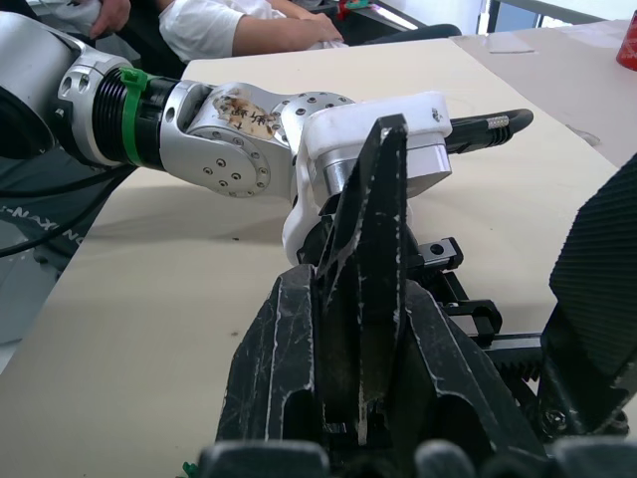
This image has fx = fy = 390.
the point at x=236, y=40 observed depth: 99 centimetres
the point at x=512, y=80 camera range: 43 centimetres
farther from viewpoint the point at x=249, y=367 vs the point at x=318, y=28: the point at x=318, y=28
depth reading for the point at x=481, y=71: 46 centimetres
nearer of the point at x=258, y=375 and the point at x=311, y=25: the point at x=258, y=375
